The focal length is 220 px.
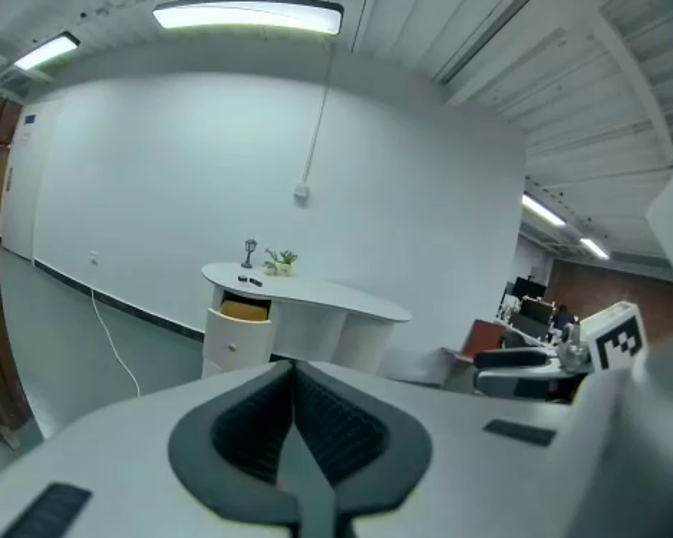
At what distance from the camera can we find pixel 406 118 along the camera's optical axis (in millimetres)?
1491

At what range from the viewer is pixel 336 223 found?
1.537 meters

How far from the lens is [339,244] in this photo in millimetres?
1563

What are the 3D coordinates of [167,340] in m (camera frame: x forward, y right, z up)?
(1.355, -1.311, -0.603)

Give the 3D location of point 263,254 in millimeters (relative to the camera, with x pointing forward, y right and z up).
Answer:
(1491, -524, 101)

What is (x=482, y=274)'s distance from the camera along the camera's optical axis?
1796 mm

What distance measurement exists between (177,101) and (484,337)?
135.85 inches

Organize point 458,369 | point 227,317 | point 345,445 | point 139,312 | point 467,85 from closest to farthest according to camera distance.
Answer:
1. point 345,445
2. point 227,317
3. point 467,85
4. point 139,312
5. point 458,369

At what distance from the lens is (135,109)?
43.25 inches

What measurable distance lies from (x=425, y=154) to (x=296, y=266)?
1.331 meters

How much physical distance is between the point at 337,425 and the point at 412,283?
67.88 inches

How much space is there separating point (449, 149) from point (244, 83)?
1.735 meters

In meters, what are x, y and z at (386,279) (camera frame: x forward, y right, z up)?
(1.655, 0.381, -0.077)

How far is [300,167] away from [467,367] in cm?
227.5

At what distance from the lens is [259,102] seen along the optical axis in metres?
1.301

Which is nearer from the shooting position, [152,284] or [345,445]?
[345,445]

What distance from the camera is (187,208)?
1.347 metres

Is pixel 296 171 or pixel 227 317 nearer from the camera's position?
pixel 227 317

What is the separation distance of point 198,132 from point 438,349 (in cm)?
268.7

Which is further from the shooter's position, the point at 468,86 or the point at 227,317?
the point at 468,86

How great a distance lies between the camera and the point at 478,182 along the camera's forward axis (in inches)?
65.47

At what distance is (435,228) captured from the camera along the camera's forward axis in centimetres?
165.9

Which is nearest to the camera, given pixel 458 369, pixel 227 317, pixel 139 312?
pixel 227 317
